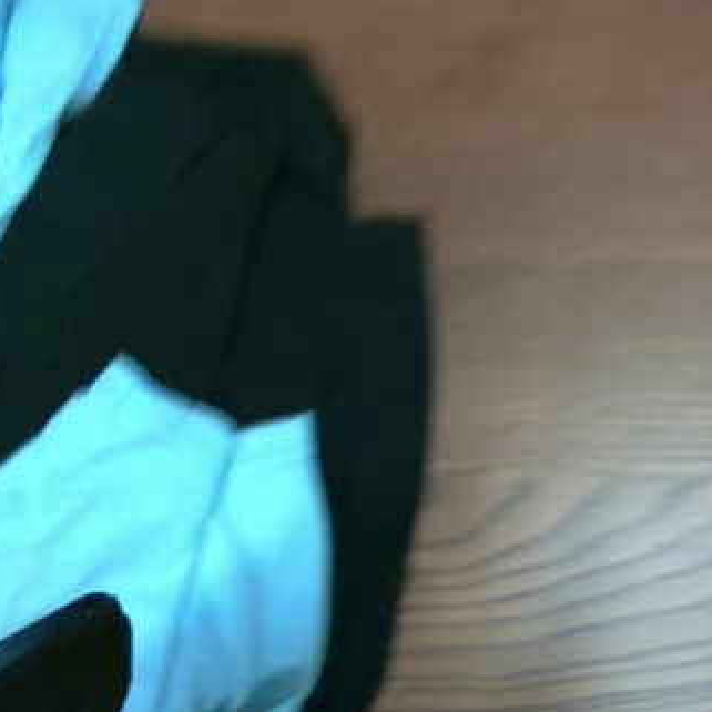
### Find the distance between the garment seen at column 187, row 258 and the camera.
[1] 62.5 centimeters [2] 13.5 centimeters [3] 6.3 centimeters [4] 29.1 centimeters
4

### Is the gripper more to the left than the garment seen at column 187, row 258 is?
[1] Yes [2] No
2

